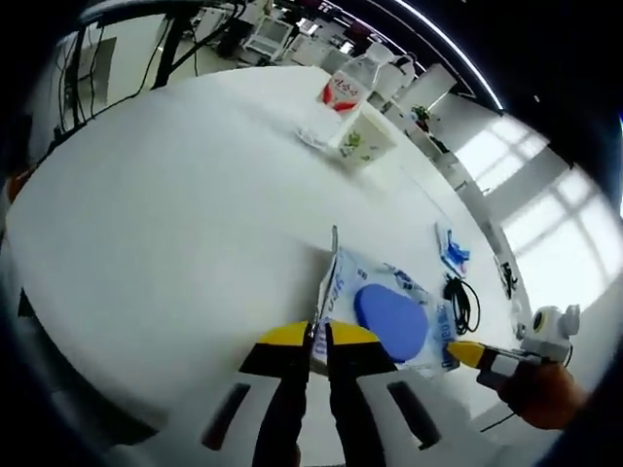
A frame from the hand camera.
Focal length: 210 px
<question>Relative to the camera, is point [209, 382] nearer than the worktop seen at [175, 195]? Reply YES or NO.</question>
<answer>YES</answer>
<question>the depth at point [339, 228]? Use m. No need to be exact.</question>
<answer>roughly 0.22 m</answer>
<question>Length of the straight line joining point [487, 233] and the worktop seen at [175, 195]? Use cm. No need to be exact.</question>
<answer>roughly 259 cm</answer>
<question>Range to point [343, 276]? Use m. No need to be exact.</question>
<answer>roughly 0.18 m</answer>
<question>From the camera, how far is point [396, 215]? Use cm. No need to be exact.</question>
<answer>roughly 32 cm</answer>
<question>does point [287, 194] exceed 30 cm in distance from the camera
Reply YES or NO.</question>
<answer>NO</answer>
